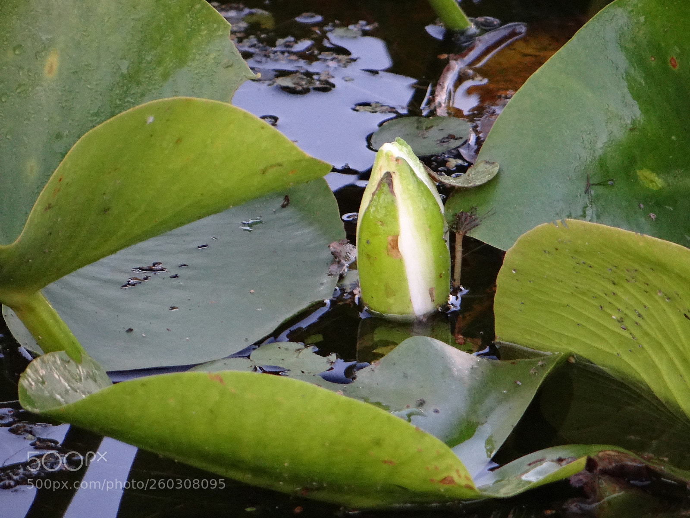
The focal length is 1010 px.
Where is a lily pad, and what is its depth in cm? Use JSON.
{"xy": [284, 435], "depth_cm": 29.3}
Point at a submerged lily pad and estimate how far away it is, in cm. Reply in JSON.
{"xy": [424, 133], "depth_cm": 46.7}
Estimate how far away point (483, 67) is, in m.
0.523
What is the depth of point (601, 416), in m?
0.346
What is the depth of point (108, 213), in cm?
32.2
